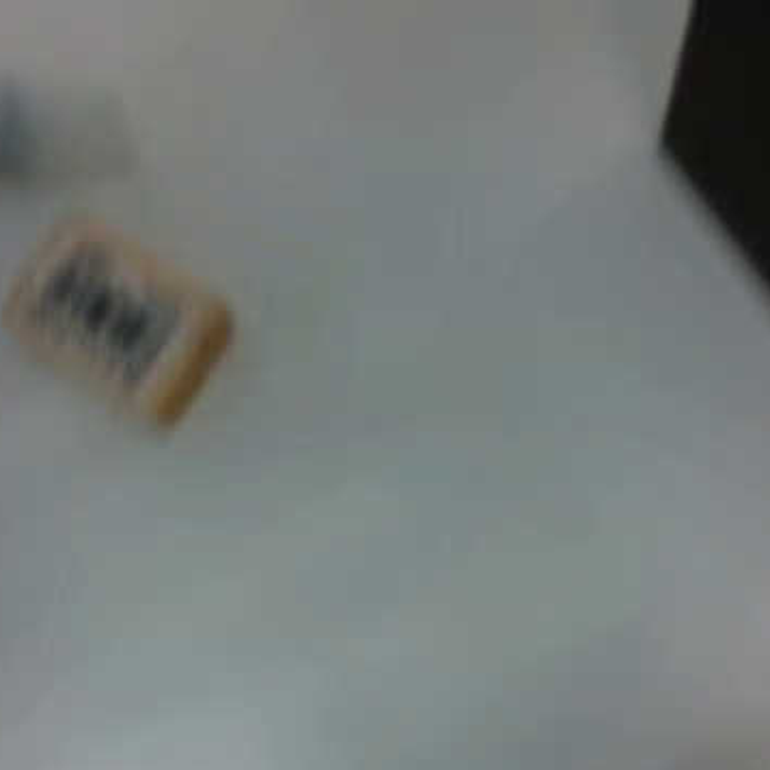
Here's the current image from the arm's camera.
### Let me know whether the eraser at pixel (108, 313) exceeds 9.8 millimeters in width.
yes

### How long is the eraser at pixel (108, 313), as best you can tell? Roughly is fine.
3 centimeters

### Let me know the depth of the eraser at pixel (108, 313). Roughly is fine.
21 centimeters

